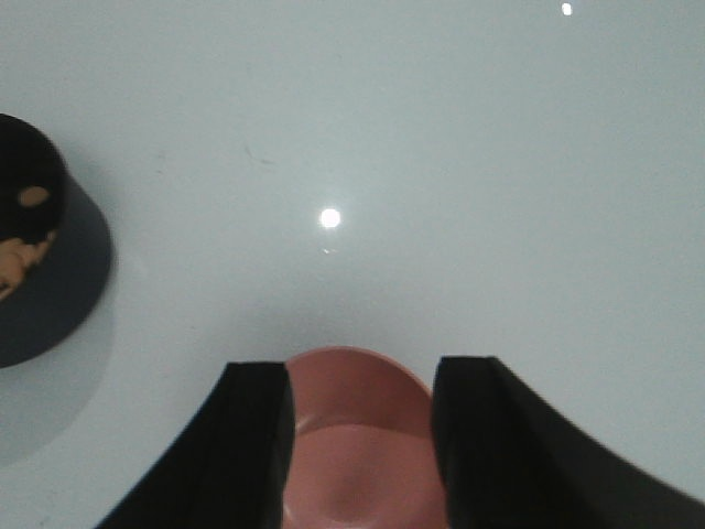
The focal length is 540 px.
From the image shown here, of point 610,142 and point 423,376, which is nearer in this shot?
point 423,376

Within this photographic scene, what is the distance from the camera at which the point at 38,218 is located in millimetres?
451

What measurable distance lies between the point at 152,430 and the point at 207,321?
0.272ft

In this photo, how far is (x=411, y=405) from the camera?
0.333m

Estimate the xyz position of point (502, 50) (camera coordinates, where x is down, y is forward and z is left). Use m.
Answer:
(-0.195, 0.527, -0.148)

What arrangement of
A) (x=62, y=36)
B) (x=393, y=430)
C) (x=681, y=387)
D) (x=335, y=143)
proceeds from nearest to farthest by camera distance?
(x=393, y=430) < (x=681, y=387) < (x=335, y=143) < (x=62, y=36)

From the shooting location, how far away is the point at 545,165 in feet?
1.529

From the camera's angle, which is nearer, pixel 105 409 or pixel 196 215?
pixel 105 409

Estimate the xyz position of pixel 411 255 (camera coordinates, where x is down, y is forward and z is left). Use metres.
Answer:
(0.003, 0.430, -0.049)

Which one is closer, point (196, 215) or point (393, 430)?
point (393, 430)

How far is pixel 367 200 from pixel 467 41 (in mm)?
206

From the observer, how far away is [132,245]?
1.445 feet

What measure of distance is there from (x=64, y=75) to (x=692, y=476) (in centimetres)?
61.2

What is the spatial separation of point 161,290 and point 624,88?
0.443 meters

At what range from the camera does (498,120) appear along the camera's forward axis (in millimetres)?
490

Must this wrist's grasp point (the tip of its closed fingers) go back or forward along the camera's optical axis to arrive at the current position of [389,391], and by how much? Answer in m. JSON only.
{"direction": "forward", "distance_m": 0.226}

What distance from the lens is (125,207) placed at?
1.498 feet

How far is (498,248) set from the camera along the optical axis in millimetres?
431

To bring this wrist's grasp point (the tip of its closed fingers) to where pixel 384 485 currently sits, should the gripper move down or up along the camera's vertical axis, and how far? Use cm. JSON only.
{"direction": "down", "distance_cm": 11.3}

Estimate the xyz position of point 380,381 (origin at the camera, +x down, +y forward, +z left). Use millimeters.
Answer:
(82, 343, -20)

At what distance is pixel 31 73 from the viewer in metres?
0.528

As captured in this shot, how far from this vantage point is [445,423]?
4.12 inches

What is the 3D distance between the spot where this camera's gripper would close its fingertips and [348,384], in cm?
24.0

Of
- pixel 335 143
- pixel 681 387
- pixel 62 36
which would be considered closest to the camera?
pixel 681 387

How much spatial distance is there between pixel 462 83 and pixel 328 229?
0.198 metres

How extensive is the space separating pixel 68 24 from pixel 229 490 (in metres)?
0.606

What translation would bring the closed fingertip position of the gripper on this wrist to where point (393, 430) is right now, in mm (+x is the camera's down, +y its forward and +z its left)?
(81, 228, -25)
